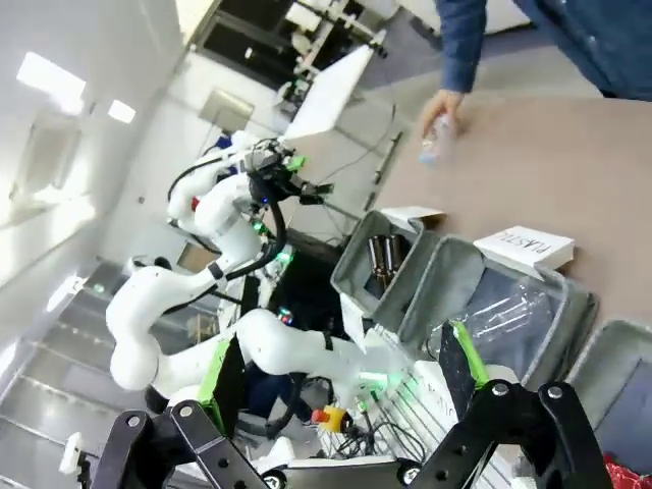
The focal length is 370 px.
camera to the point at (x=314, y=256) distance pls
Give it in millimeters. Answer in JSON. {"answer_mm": 2010}
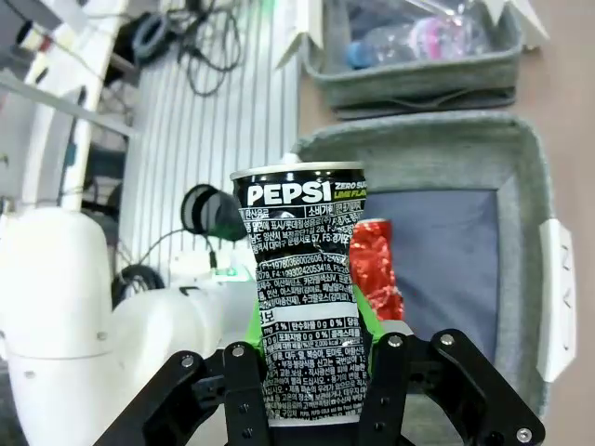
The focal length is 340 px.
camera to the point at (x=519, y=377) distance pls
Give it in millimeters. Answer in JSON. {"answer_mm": 258}
